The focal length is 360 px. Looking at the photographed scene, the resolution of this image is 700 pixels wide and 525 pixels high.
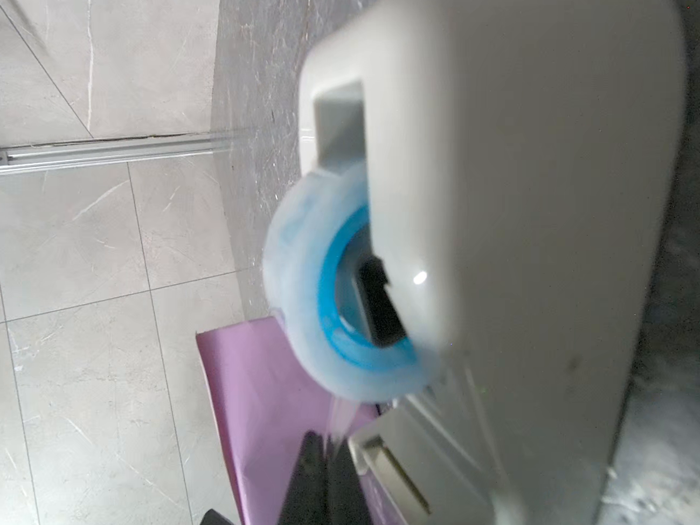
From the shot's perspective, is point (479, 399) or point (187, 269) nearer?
point (479, 399)

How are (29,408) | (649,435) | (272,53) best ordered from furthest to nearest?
(29,408) → (272,53) → (649,435)

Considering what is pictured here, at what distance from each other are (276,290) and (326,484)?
3.9cm

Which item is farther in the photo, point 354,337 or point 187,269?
point 187,269

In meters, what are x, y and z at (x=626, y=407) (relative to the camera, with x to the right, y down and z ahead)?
(0.058, 0.028, 0.081)

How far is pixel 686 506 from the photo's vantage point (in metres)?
0.076

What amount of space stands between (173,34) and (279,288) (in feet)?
1.759

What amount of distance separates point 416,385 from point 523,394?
0.021 meters

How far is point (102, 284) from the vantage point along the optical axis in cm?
71.6

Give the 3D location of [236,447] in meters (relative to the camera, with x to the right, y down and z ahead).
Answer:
(-0.052, 0.078, 0.165)

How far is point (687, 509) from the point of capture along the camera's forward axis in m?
0.076

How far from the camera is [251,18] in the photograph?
0.276 metres

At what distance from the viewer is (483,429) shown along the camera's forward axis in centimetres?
7.0

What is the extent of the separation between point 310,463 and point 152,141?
2.734ft

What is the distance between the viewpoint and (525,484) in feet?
0.254

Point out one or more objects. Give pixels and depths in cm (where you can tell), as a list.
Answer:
- blue-cored tape roll (308,283): 6.3 cm
- clear tape strip (339,417)

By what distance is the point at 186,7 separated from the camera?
1.362 ft

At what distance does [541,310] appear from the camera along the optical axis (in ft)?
0.206
